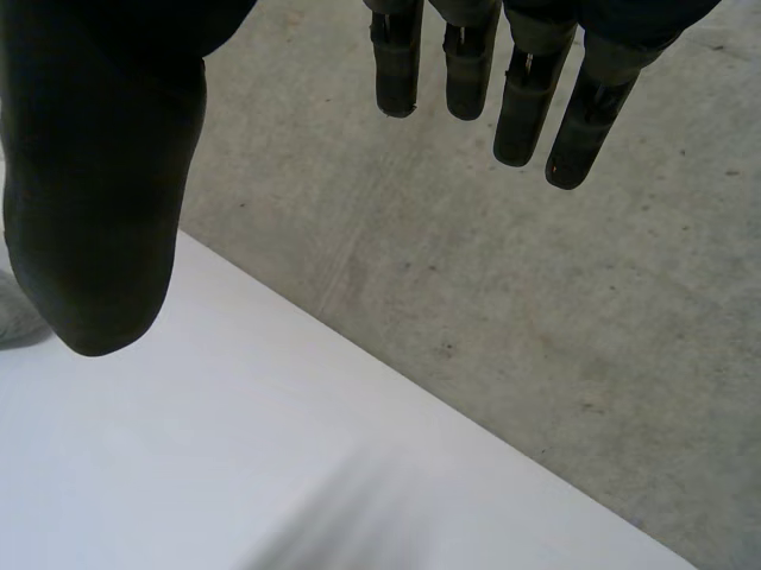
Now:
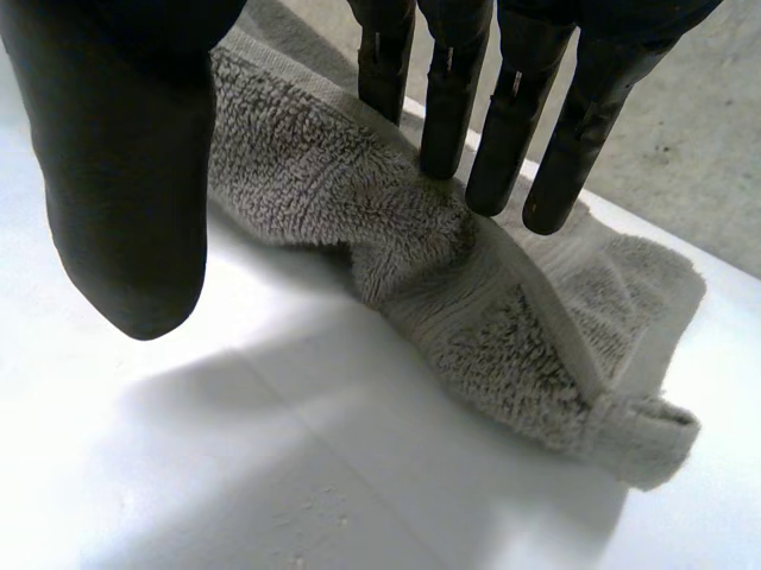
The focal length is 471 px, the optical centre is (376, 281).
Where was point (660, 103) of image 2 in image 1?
[443, 313]
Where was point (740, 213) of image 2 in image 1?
[499, 397]
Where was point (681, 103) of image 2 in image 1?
[456, 315]
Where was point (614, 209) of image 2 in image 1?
[415, 390]
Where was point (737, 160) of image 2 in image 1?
[494, 360]
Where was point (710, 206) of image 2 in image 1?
[480, 390]
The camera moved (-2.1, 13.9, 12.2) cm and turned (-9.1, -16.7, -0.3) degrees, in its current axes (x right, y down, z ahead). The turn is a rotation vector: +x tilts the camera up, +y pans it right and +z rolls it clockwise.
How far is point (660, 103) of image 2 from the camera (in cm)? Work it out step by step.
Same point in image 1: (443, 313)
Lens distortion: small
With the camera's turn undone = (443, 313) rotated by (9.1, 16.7, 0.3) degrees = (594, 238)
Shift in y = 238 - 103 = 135 px
Pixels from centre = 238 - 281 = -43 px
Depth = (focal length × move down - pixels from centre × move ahead) / shift = (471 × 13.9 - (-43) × 12.2) / 135 = (6546.9 - (-524.6)) / 135 = 7071.5 / 135 = 52.4 cm
